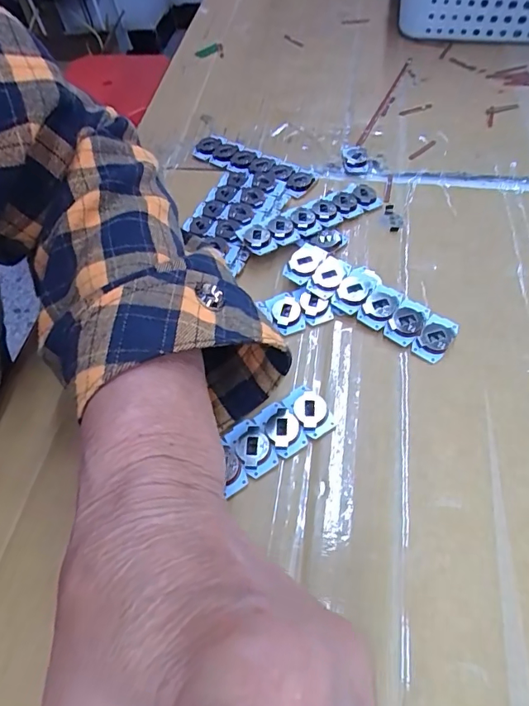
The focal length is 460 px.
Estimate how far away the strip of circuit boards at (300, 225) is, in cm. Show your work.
Opposite edges: (242, 245), (376, 194)
Real size ≈ 9.9 cm
Size in pixels = √((376 - 242)² + (245 - 194)²) = 143 px
Depth = focal length × real size / size in pixels = 460 × 9.9 / 143 = 31.8 cm
